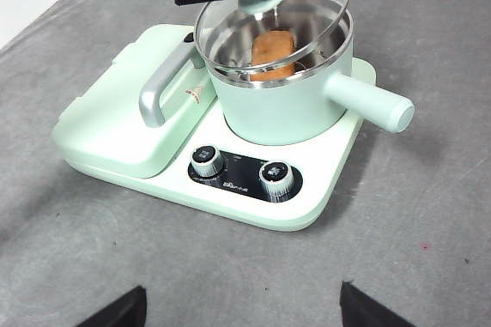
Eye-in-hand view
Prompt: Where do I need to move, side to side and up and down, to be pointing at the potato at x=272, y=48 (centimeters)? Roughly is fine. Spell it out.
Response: Right: three centimetres, up: eight centimetres.

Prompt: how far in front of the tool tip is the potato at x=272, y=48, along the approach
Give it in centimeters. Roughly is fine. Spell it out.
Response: Thirty-two centimetres.

